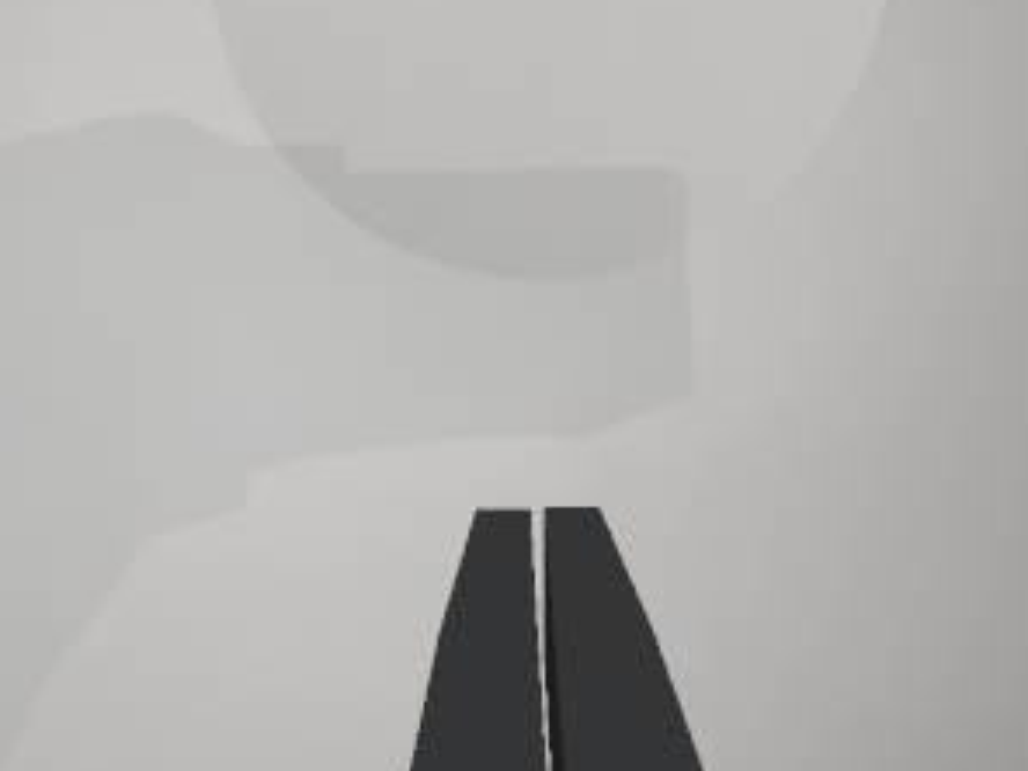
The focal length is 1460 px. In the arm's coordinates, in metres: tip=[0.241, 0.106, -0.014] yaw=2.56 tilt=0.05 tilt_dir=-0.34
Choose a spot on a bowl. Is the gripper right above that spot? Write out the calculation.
Bowl: pixel (446, 151)
Where the gripper would land: (543, 135)
Error right in the image ≈ -0.012 m
Error up in the image ≈ -0.002 m
Image right, in the arm's axes = (cos(yaw), sin(yaw)) = (cos(2.56), sin(2.56)) = (-0.836, 0.549)
Image up, in the arm's axes = (-sin(yaw), cos(yaw)) = (-0.549, -0.836)
Move = error right × image right + error up × image up = -0.012 × (-0.836, 0.549) + (-0.002) × (-0.549, -0.836) = (0.011, -0.005) m
Goal = tip + move = (0.241, 0.106) + (0.011, -0.005) = (0.252, 0.101) m
Distance to move = √(0.011² + (-0.005)²) = 0.012 m
Lined up (within 0.02 m)? 0.012 < 0.02, so yes
